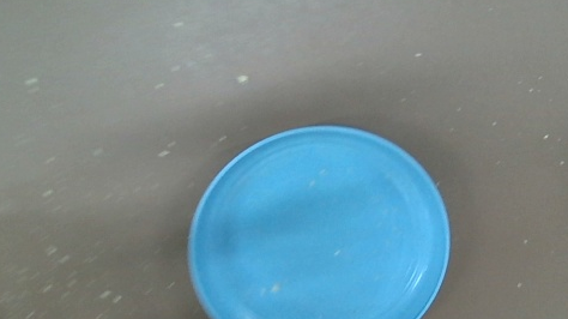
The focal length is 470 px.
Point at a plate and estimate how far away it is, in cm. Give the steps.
Position in the image: (321, 234)
Edge pixels: (189, 246), (448, 246)
Apparent size = 448 - 189 = 259 px
Real size ~ 20.1 cm
Depth = focal length * real size / apparent size = 470 * 20.1 / 259 = 36.5 cm
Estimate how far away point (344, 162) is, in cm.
35.0
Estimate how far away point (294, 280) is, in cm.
38.1
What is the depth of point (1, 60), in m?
0.323
